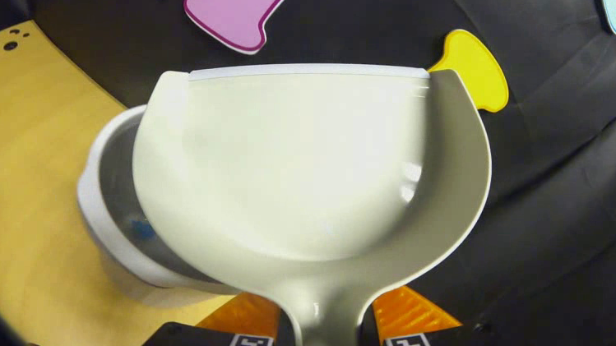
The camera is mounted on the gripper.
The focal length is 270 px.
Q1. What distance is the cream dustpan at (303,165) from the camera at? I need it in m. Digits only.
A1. 0.170

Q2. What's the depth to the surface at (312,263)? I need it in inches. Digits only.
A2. 5.9

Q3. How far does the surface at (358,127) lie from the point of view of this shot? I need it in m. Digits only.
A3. 0.170

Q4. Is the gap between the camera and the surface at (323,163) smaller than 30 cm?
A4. Yes.

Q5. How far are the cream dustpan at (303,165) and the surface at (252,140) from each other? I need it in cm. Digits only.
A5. 3.9

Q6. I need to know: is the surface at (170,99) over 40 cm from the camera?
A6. No.

